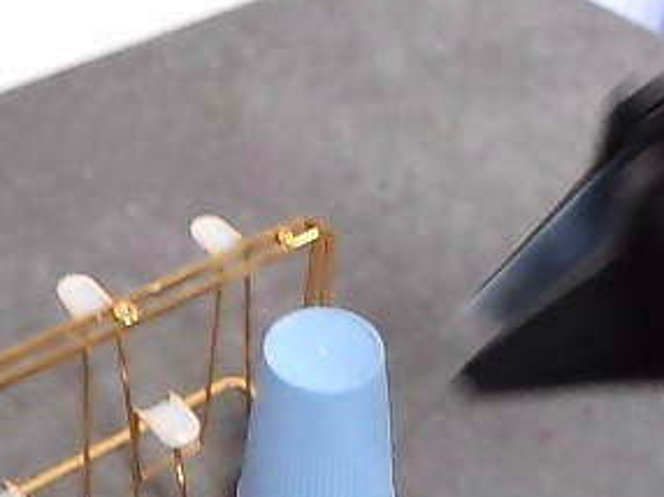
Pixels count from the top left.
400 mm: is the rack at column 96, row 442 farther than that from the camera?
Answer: Yep
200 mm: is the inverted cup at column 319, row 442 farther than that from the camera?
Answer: Yep
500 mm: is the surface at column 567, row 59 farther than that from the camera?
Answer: Yep
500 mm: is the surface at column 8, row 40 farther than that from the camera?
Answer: Yep
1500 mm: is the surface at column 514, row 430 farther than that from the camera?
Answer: Nope
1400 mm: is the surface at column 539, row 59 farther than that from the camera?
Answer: Nope
